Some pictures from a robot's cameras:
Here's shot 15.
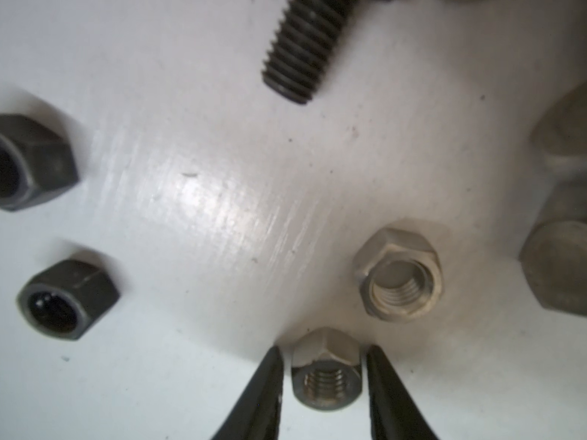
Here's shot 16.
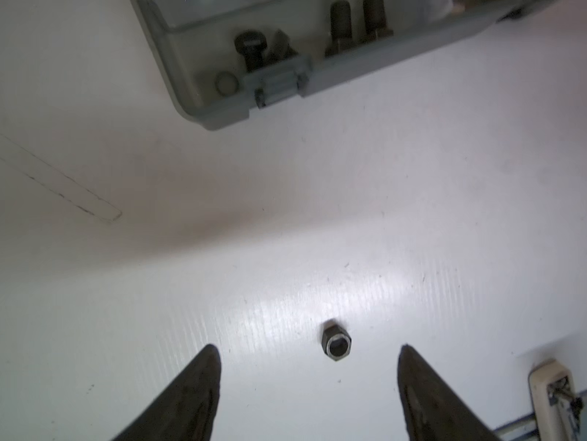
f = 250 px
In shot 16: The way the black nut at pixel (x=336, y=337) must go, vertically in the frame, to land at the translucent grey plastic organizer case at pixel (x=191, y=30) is up.
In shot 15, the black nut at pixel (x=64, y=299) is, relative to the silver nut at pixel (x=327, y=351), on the left.
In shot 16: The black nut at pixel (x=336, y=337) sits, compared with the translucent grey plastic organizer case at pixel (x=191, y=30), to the right in the photo.
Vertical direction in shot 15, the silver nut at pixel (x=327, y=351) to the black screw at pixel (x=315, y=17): up.
